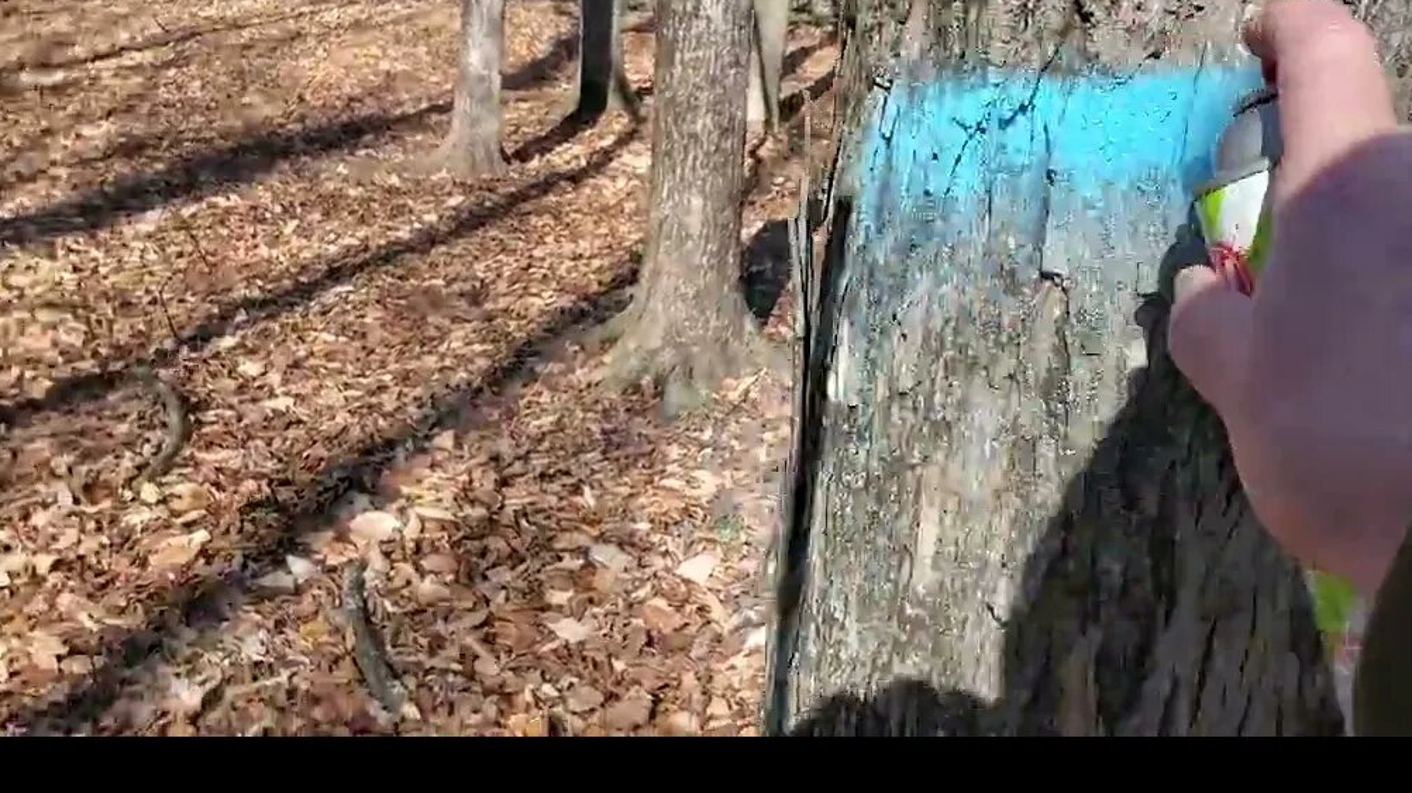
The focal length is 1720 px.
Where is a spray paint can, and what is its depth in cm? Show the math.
Pixel: (1239, 261)
Edge pixels: (1233, 110), (1347, 727)
Span in the image = √((1347 − 1233)² + (727 − 110)²) = 627 px
Actual span ≈ 18.0 cm
Depth = focal length × actual span / span in the image = 1720 × 18.0 / 627 = 49.4 cm
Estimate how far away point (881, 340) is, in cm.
55.2
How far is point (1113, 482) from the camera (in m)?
0.544
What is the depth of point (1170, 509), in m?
0.543
